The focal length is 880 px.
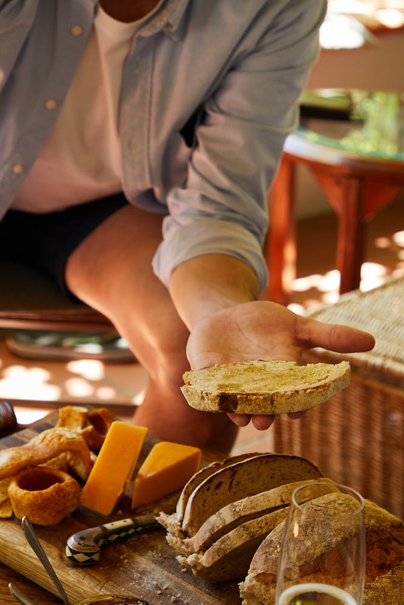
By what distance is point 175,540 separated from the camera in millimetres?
1043

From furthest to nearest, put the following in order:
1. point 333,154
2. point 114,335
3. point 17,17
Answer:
point 114,335 → point 333,154 → point 17,17

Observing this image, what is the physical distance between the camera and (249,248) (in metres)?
1.56

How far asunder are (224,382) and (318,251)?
2.87 meters

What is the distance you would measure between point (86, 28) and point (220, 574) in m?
1.01

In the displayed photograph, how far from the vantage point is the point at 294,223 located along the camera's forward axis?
2979mm

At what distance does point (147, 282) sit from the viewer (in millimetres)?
1656

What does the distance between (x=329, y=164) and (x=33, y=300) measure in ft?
3.19

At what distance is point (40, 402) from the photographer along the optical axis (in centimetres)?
205

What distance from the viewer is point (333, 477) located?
1.98 m

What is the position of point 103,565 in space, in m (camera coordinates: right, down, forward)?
(-0.12, 0.31, 1.05)

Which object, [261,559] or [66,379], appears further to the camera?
[66,379]

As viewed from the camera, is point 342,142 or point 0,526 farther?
point 342,142

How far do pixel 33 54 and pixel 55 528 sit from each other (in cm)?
88

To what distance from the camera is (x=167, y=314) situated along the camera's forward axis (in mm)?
1594

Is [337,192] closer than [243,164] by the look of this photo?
No

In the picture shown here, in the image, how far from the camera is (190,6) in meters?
1.60

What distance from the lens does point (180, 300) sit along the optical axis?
57.6 inches

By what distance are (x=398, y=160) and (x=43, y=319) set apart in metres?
1.03

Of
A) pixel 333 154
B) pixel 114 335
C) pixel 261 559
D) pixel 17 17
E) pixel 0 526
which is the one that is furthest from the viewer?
pixel 114 335

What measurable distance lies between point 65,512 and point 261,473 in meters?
0.26

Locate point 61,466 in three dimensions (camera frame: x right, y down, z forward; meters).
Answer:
(-0.19, 0.22, 1.20)

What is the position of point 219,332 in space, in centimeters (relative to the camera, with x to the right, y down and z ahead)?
(3, 4, 126)
